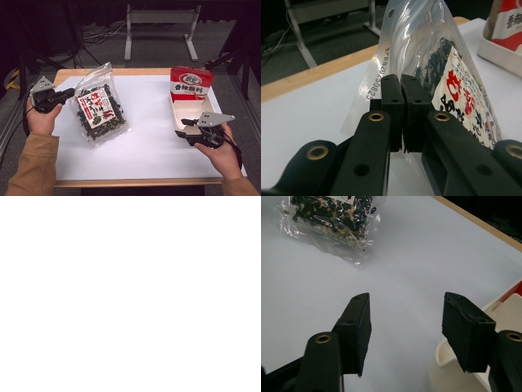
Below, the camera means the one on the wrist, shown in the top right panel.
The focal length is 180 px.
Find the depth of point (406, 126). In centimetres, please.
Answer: It's roughly 8.8 centimetres from the lens.
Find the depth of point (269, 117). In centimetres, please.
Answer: It's roughly 30.4 centimetres from the lens.
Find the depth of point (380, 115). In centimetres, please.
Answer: It's roughly 7.7 centimetres from the lens.
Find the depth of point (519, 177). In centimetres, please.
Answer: It's roughly 5.2 centimetres from the lens.
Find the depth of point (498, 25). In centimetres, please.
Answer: It's roughly 38.7 centimetres from the lens.
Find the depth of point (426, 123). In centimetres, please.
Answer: It's roughly 7.9 centimetres from the lens.
